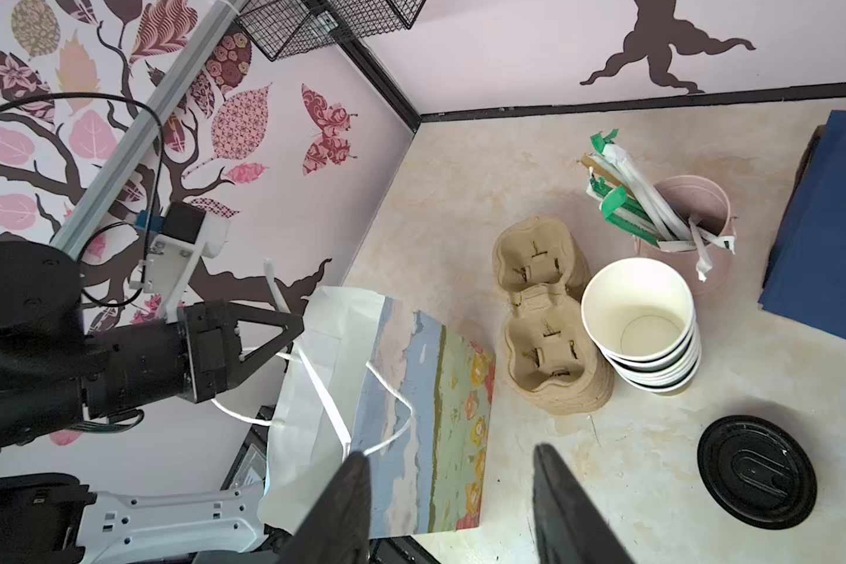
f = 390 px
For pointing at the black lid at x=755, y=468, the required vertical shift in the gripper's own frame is down.
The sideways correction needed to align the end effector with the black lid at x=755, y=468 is 12 in right.
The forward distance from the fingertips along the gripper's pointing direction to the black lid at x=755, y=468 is 8 in.
